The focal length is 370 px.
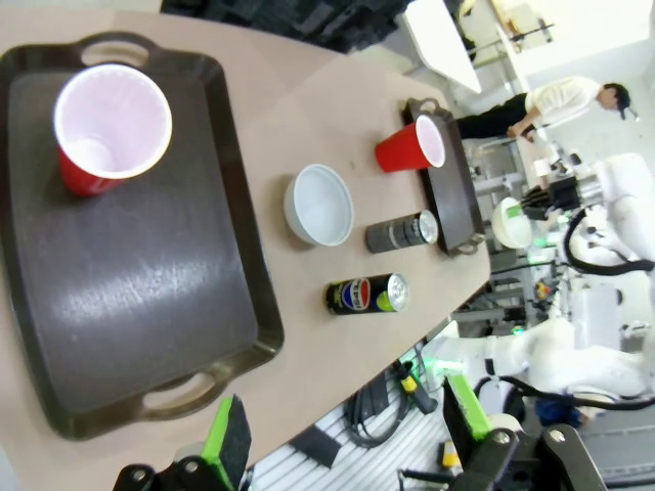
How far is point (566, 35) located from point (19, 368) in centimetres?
389.0

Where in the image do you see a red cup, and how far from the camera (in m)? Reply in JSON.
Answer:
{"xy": [107, 128], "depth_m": 0.299}

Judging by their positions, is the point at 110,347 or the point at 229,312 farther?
the point at 229,312

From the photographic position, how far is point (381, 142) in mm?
723

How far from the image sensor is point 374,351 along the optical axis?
1.957 feet

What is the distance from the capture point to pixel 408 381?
0.85 m

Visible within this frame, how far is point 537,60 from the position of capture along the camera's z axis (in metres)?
2.72

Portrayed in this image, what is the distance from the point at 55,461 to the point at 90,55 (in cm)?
42.0

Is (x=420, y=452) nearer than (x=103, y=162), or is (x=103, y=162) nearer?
(x=103, y=162)

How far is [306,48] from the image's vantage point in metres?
0.60

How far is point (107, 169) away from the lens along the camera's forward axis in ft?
1.06

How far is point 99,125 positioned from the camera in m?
0.29

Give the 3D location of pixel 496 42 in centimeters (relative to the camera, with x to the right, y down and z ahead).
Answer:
(152.1, -187.0, 271.5)

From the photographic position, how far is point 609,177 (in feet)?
1.99

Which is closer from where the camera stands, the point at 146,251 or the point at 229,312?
the point at 146,251

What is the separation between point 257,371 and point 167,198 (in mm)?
227

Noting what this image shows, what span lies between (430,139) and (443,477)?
677mm

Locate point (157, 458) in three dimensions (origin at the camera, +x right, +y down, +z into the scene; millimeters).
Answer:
(-175, 214, 313)
